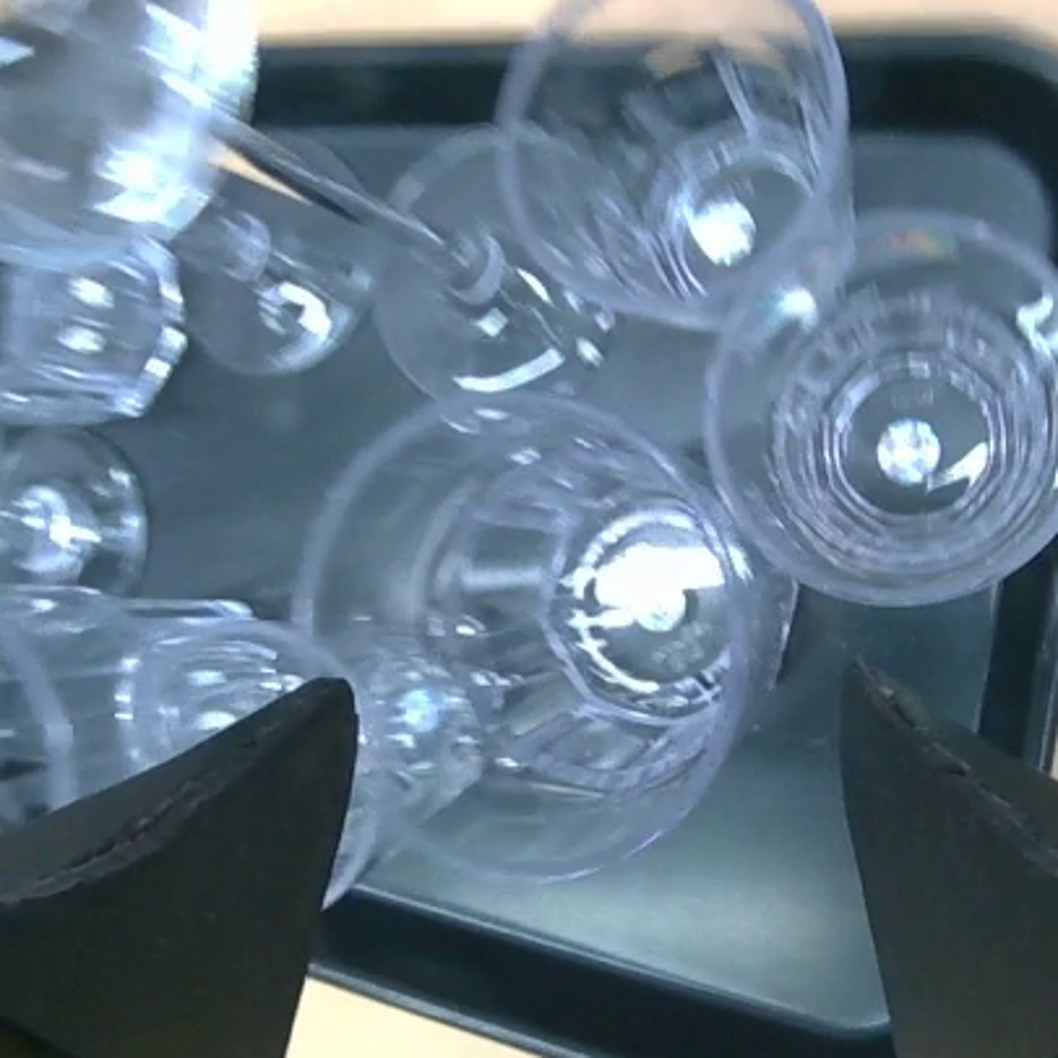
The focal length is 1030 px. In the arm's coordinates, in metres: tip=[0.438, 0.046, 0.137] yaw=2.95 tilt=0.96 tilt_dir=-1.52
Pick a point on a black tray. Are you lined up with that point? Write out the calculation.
Black tray: pixel (697, 973)
Spot straight below the gripper: (761, 660)
Error right in the image: about -0.018 m
Error up in the image: about -0.079 m
Image right, in the arm's axes = (cos(yaw), sin(yaw)) = (cos(2.95), sin(2.95)) = (-0.982, 0.190)
Image up, in the arm's axes = (-sin(yaw), cos(yaw)) = (-0.190, -0.982)
Move = error right * image right + error up * image up = -0.018 * (-0.982, 0.190) + (-0.079) * (-0.190, -0.982) = (0.033, 0.074) m
Goal = tip + move = (0.438, 0.046) + (0.033, 0.074) = (0.471, 0.120) m
Distance to move = sqrt(0.033^2 + 0.074^2) = 0.081 m
Lined up (within 0.02 m)? 0.081 >= 0.02, so no
